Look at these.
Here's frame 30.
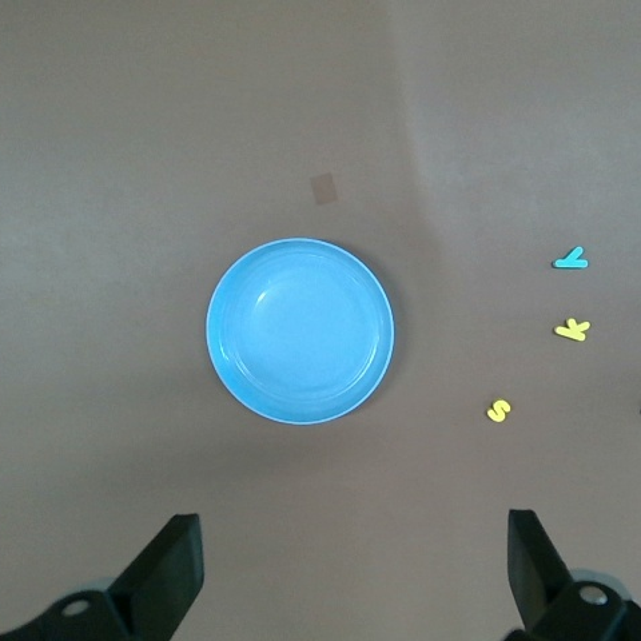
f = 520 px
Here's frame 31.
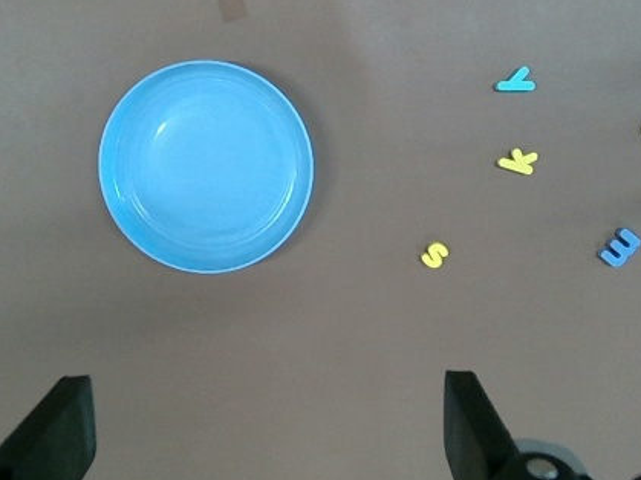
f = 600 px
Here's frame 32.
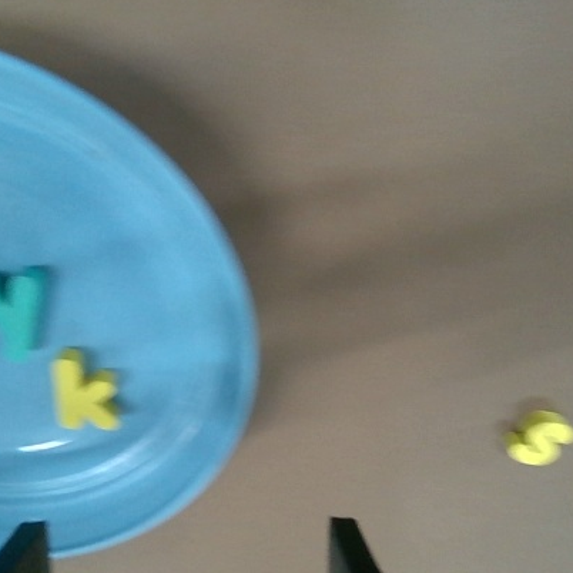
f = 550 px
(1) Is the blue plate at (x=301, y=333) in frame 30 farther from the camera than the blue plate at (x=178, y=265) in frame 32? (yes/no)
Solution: yes
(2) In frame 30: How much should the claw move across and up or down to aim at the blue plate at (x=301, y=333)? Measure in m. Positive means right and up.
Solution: -0.087, +0.020
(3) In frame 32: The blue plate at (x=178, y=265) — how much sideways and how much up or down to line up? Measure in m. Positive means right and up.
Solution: -0.005, +0.081
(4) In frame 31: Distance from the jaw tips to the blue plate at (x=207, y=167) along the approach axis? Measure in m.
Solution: 0.402
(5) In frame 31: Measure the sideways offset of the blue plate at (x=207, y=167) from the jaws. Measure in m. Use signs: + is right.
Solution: -0.087
